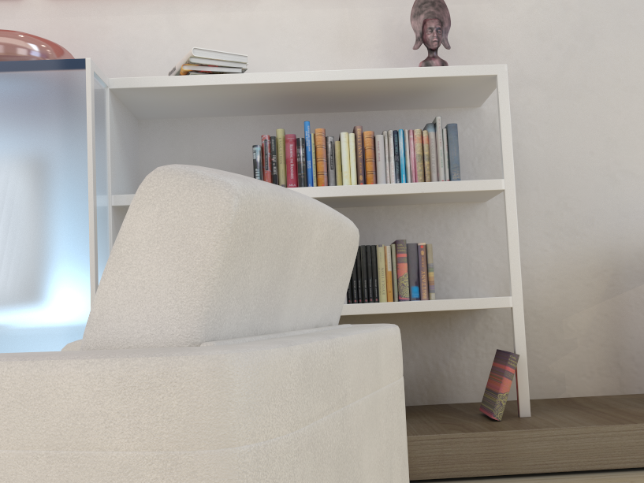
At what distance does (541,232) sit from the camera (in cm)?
320

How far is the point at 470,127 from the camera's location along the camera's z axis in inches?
128

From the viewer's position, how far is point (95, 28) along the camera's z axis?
3261 mm

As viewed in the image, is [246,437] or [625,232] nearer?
[246,437]

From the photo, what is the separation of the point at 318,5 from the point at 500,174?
3.80 feet

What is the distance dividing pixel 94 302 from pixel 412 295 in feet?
6.18

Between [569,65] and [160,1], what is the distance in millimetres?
1931

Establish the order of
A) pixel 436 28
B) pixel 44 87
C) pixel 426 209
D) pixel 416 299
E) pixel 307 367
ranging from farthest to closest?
pixel 426 209, pixel 436 28, pixel 416 299, pixel 44 87, pixel 307 367

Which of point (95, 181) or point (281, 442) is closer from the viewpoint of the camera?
point (281, 442)

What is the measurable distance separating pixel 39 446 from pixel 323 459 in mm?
375

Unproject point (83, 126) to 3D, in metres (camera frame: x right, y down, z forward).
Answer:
(-0.85, -0.41, 2.53)

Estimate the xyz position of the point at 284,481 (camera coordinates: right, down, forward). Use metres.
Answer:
(-0.05, 0.30, 0.87)

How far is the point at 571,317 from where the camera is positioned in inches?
124

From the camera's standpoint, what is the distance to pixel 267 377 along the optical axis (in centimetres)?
86

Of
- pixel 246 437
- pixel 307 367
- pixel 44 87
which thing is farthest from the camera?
pixel 44 87

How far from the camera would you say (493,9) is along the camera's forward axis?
10.8ft

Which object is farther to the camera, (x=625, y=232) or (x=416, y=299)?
(x=625, y=232)

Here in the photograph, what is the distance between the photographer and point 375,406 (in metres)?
1.27

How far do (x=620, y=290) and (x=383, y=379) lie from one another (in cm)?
223

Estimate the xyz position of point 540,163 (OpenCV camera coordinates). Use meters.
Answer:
(1.01, -0.36, 3.23)

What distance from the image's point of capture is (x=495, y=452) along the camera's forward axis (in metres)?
2.41

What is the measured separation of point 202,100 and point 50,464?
2.29 metres

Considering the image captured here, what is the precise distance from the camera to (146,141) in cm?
321
